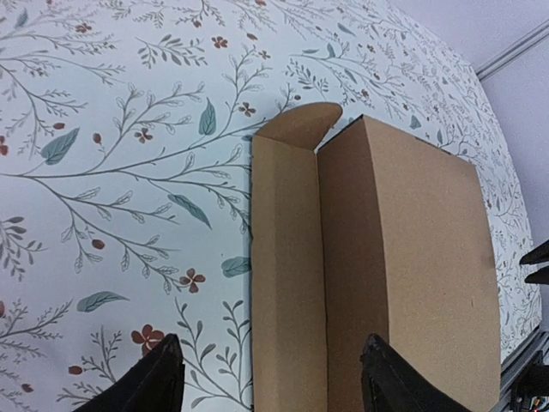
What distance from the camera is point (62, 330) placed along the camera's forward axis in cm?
12.8

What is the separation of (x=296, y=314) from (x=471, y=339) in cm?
15.3

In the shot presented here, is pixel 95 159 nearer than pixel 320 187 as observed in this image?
Yes

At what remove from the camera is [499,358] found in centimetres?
20.1

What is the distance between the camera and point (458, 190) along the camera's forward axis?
23.2 centimetres

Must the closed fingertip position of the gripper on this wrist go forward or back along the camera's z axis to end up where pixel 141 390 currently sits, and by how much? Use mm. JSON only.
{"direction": "back", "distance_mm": 33}

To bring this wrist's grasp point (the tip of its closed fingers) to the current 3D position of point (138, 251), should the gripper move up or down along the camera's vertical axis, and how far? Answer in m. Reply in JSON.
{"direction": "up", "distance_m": 0.023}

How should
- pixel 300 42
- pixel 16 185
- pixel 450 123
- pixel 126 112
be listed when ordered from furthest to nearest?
pixel 450 123 → pixel 300 42 → pixel 126 112 → pixel 16 185

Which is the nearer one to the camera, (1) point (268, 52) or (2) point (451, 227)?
(2) point (451, 227)

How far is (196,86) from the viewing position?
0.714ft

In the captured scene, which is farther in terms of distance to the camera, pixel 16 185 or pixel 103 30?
pixel 103 30

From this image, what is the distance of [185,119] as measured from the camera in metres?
0.205

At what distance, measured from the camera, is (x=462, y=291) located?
0.636ft

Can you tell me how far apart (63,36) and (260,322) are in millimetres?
275

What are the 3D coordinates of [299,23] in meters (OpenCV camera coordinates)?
(0.034, -0.215, 0.309)

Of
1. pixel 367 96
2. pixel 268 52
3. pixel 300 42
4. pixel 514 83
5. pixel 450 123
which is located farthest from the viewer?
pixel 514 83

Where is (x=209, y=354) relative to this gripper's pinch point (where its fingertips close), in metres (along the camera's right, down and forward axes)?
(-0.039, 0.042, 0.069)

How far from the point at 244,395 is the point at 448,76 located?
0.629m

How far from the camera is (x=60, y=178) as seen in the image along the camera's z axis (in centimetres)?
15.2

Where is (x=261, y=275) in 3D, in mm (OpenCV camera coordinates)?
(-7, 49, 190)

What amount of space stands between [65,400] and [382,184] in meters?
0.241

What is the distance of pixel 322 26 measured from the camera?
32.9cm

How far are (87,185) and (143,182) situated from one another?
0.037m

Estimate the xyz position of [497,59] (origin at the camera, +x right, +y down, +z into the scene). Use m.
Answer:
(0.649, -0.408, 0.602)

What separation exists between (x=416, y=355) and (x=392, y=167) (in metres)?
0.129

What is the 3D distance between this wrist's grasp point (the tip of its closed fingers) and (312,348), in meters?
0.112

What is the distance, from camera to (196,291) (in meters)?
0.172
